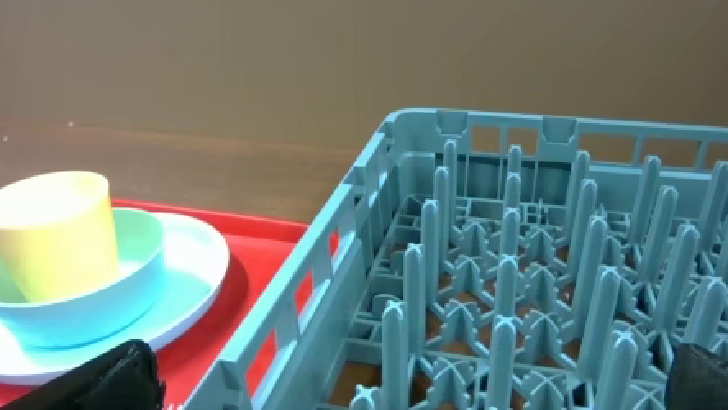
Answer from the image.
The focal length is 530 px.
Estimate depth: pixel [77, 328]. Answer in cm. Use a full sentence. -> Along the camera's viewing axis, pixel [77, 328] is 34.9 cm out.
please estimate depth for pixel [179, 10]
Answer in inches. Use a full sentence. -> Relative to the camera, pixel [179, 10] sits at a depth of 25.4 in.
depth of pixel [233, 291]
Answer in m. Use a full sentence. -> The estimated depth of pixel [233, 291] from the camera is 0.420 m.
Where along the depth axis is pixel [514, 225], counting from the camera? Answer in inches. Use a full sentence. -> Pixel [514, 225] sits 16.1 in from the camera.
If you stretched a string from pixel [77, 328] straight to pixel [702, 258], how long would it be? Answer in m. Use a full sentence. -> From pixel [77, 328] to pixel [702, 258] it is 0.444 m.
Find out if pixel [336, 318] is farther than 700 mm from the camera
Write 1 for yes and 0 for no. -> 0
